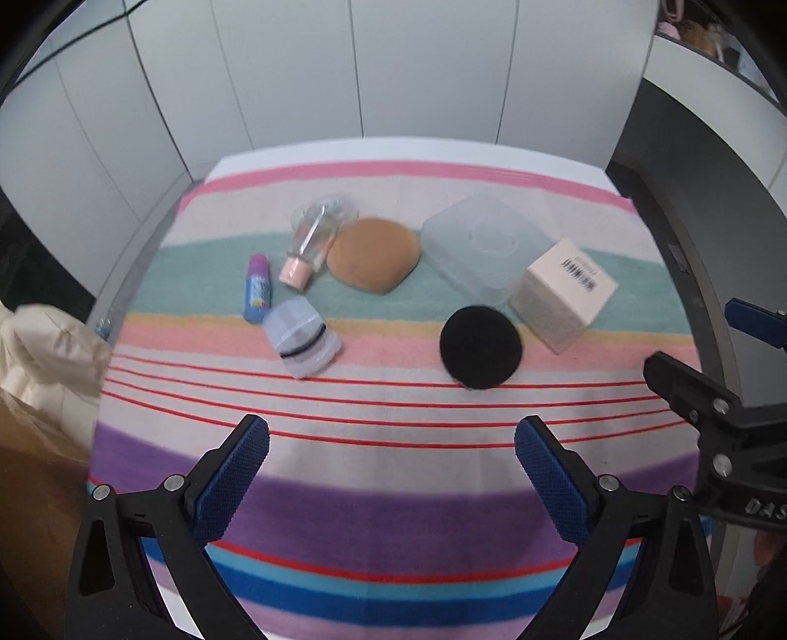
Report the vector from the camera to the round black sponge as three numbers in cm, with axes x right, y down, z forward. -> (5.4, 0.5, 18.0)
